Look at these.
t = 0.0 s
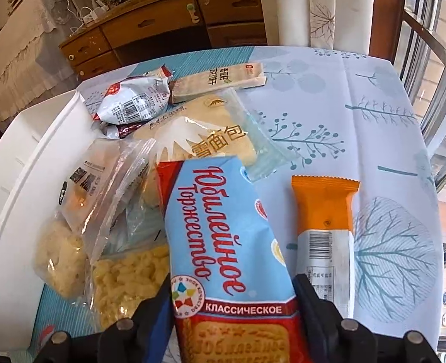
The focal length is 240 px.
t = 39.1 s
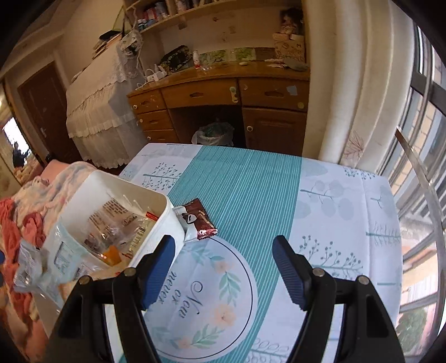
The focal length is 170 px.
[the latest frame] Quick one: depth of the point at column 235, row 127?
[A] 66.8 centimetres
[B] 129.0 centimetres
B
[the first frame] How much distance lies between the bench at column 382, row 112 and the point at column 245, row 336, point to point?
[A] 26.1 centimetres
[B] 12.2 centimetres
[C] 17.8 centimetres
A
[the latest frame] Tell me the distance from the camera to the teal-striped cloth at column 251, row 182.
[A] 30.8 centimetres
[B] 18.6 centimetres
A
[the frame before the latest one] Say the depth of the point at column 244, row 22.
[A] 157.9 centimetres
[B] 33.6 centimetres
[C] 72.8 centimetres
C
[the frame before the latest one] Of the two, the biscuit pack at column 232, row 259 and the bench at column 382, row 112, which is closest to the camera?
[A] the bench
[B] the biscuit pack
B
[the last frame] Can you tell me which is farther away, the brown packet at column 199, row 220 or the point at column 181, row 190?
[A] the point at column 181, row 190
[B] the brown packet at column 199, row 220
A
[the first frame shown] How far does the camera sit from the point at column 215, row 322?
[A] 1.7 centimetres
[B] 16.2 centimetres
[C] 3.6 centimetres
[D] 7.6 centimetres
D
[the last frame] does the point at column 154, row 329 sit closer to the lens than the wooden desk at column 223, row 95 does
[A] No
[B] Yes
B
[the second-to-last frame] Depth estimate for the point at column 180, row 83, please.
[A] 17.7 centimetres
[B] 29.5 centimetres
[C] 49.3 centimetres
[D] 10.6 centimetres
B
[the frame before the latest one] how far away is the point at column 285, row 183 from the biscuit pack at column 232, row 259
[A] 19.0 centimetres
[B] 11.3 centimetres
B
